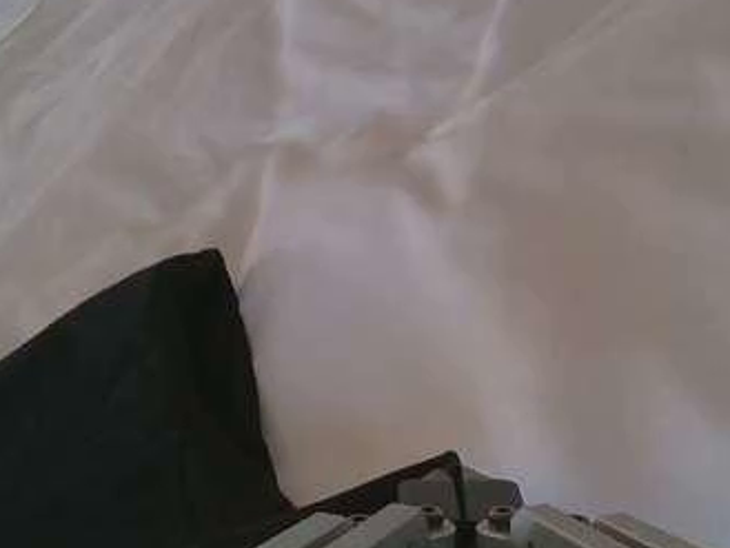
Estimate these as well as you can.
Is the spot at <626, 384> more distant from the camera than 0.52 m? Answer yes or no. no
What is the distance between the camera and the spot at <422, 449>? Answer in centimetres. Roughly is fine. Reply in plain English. The estimated depth of the spot at <422, 449> from the camera is 25 cm.
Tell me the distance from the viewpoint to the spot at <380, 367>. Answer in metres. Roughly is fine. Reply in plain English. The estimated depth of the spot at <380, 367> from the camera is 0.29 m.
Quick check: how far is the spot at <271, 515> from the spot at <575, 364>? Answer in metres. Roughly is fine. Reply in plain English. The spot at <575, 364> lies at a distance from the spot at <271, 515> of about 0.10 m.
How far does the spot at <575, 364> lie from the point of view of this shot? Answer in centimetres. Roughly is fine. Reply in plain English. The camera sees the spot at <575, 364> at a depth of 25 cm.
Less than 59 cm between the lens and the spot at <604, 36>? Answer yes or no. yes
